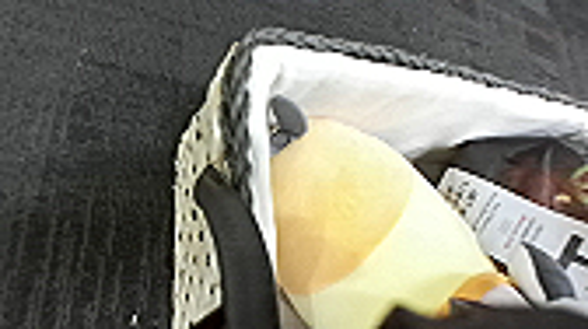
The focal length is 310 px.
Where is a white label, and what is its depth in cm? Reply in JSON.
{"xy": [509, 222], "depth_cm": 28.7}
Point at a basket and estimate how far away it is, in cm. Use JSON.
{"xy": [470, 106], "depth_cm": 24.2}
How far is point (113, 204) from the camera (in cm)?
25.9
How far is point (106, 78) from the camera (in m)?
0.276
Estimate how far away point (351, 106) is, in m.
0.223
